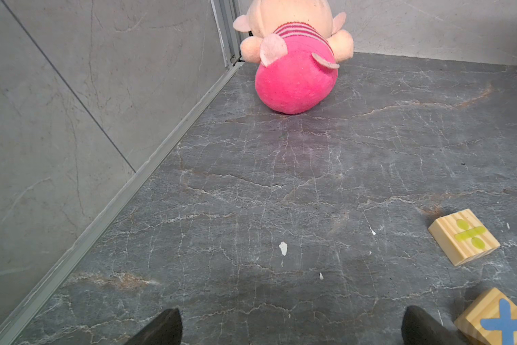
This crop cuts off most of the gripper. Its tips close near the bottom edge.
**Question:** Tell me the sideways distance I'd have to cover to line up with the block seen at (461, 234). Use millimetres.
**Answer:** Right: 118 mm.

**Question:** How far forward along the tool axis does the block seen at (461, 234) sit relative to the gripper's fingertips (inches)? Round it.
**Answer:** Around 3 in.

